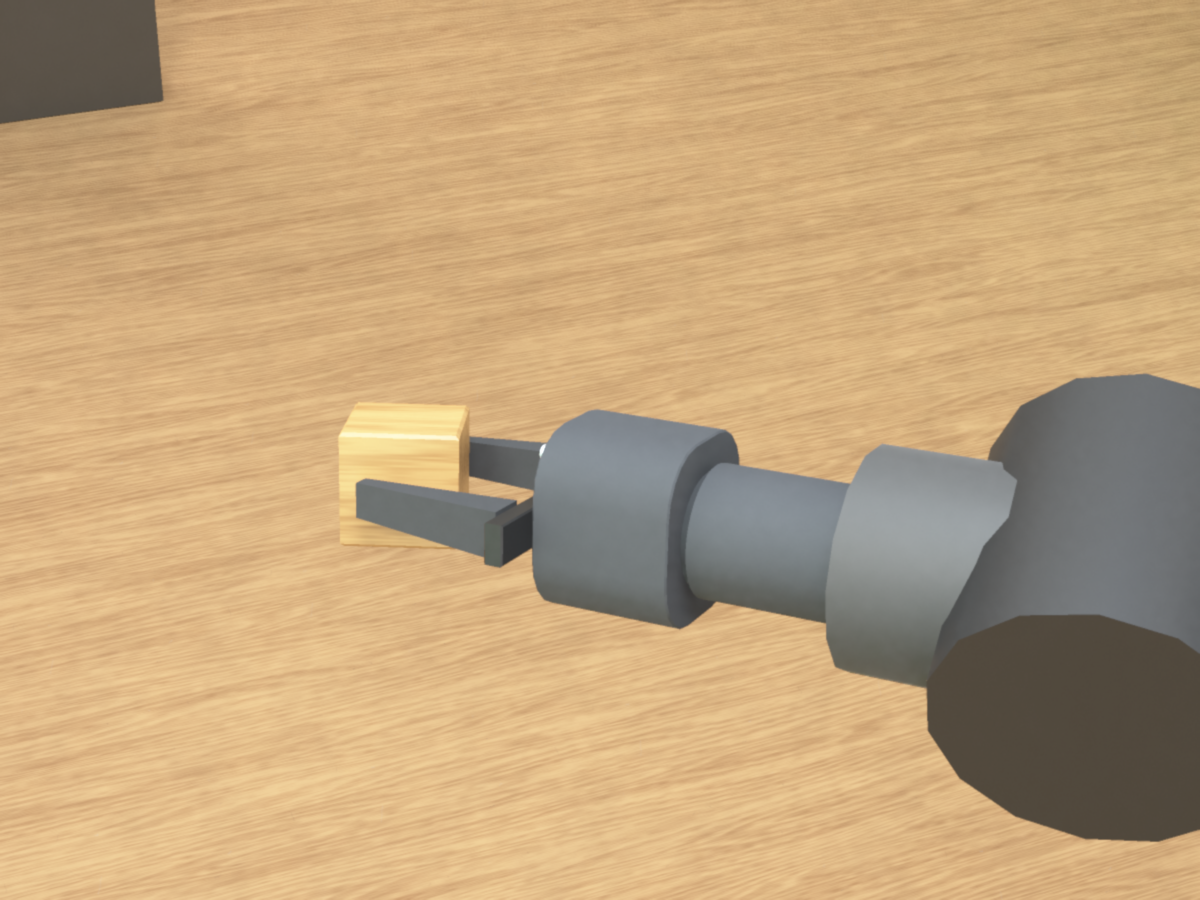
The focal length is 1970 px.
closest to cam between the spot at (1152,7) and the cube seen at (400,458)? Answer in a sentence.
Answer: Of the spot at (1152,7) and the cube seen at (400,458), nearest the camera position is the cube seen at (400,458).
For this image, determine the depth of the spot at (23,538). (Unit: feet) Answer in a sentence.
Answer: The camera is separated from the spot at (23,538) by 6.3 ft.
I'm wondering how far the spot at (873,859) is from the cube seen at (400,458). (Unit: feet) Answer in a sentence.
Answer: The direct distance between the cube seen at (400,458) and the spot at (873,859) works out to 4.0 ft.
Based on this photo, what's the distance between the spot at (972,541) and the spot at (344,21)? (Unit: feet) Answer in a sentence.
Answer: In the real scene, the spot at (972,541) and the spot at (344,21) are separated by 7.3 ft, point to point.
The spot at (344,21) — depth? (Unit: feet) Answer in a sentence.
Answer: The spot at (344,21) lies at roughly 8.5 ft from the camera.
How far is it from the spot at (1152,7) over to the spot at (808,609)? (Unit: feet) Answer in a sentence.
Answer: The Euclidean distance from the spot at (1152,7) to the spot at (808,609) measures 8.1 ft.
Kindly provide the distance between the spot at (23,538) and the spot at (703,394). (Unit: feet) Answer in a sentence.
Answer: The 3D distance between the spot at (23,538) and the spot at (703,394) comes to 2.4 ft.
From where the camera is, is the spot at (703,394) the more distant one compared to the spot at (873,859)? Write 1 for yes and 0 for no.
Answer: 1
